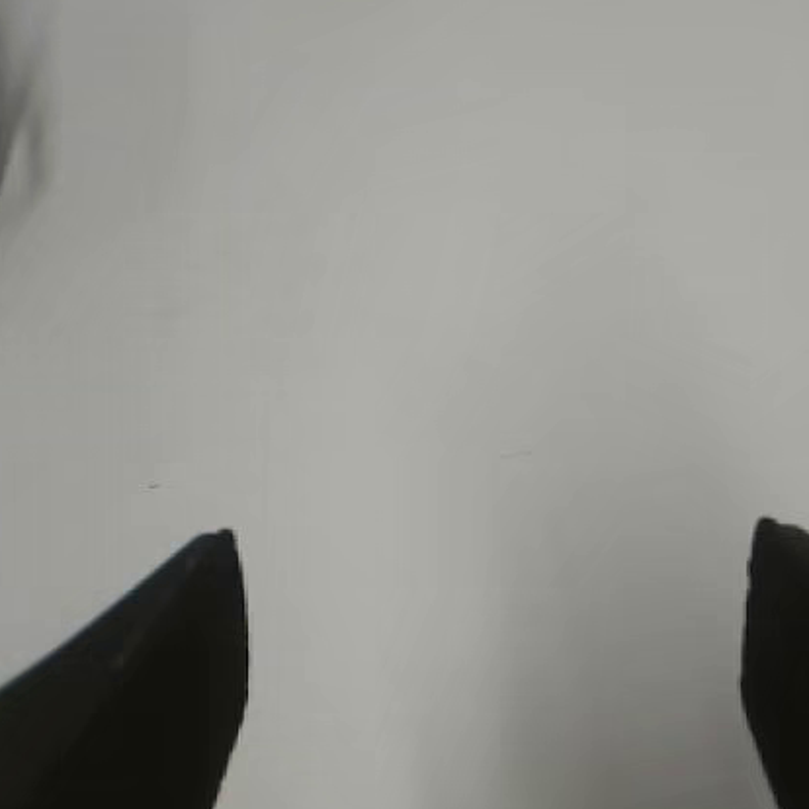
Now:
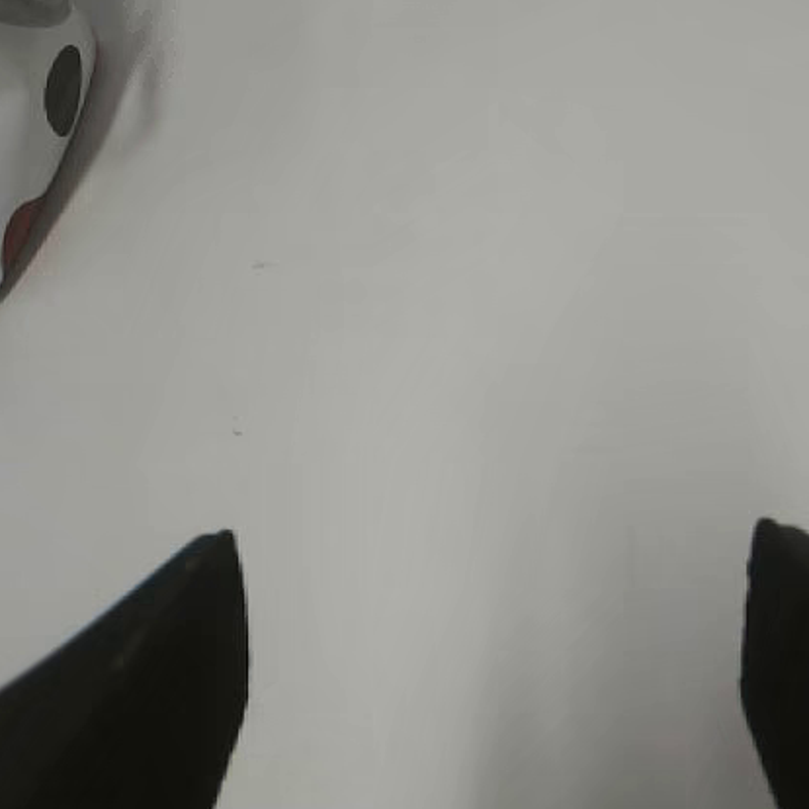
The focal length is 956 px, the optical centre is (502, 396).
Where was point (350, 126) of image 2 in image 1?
[247, 156]
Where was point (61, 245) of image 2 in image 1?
out of view
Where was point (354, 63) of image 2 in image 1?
[243, 93]
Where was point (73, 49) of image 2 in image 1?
out of view
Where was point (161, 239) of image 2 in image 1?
[64, 297]
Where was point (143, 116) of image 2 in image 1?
[32, 175]
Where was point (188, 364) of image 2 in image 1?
[107, 421]
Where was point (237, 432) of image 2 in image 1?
[166, 484]
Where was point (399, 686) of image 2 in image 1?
[364, 719]
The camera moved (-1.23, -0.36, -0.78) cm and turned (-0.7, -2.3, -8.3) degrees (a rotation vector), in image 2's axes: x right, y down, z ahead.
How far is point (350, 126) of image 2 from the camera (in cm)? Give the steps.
In image 1: (247, 156)
Lens distortion: small
Without the rotation = (247, 156) rotated by (0.7, 2.3, 8.3) degrees = (325, 114)
Parallax in x = 325 - 350 = -25 px
Pixels from centre = 325 - 502 = -177 px
Depth = (focal length · move right - pixels from centre · move ahead) / parallax = (956 · (-1.23) - (-177) · (-0.78)) / (-25) = (-1175.88 - 138.06) / (-25) = -1313.94 / (-25) = 52.6 cm
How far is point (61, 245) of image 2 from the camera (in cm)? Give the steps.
In image 1: out of view, so can't triangulate
Estimated depth ≈ 48.1 cm
